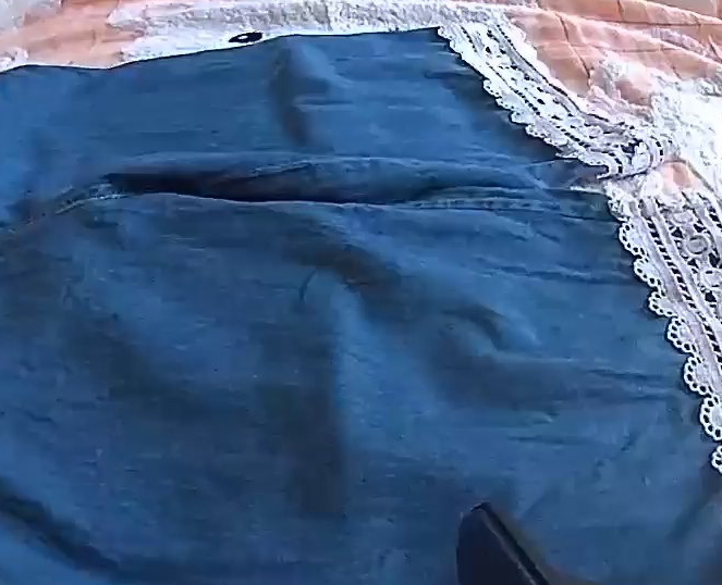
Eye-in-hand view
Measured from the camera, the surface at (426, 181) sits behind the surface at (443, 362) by 6.2 centimeters.
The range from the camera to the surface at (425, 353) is 24.2 centimeters.
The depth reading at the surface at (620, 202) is 30.2 centimeters.
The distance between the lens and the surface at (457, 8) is 49.8 centimeters.
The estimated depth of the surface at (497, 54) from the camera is 45.4 centimeters.
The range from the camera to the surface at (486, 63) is 44.3 centimeters.
